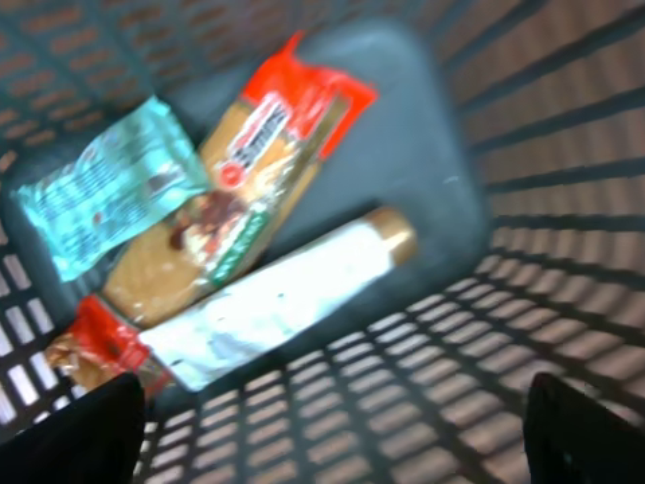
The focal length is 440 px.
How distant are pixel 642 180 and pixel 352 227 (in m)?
0.190

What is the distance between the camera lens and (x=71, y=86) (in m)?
0.264

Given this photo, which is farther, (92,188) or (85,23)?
(92,188)

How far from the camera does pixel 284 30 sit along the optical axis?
308 mm

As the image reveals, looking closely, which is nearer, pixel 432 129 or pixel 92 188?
pixel 92 188

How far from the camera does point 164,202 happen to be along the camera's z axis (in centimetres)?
31.1

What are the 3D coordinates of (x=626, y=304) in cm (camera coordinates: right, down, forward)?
(16.7, 3.4, 23.5)

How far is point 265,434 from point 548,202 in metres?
0.248

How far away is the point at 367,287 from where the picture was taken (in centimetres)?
37.5

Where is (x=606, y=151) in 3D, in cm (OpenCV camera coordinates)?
(16.1, -5.1, 24.3)

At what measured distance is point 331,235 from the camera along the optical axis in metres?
0.345

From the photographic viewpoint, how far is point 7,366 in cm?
27.0

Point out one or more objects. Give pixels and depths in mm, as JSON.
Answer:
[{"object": "snack pack", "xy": [254, 160], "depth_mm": 321}]

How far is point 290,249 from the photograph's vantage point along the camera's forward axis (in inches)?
14.42

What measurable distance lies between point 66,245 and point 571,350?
328mm

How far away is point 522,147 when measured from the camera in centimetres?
30.7

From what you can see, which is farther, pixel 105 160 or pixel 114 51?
pixel 105 160

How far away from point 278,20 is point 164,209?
0.151m
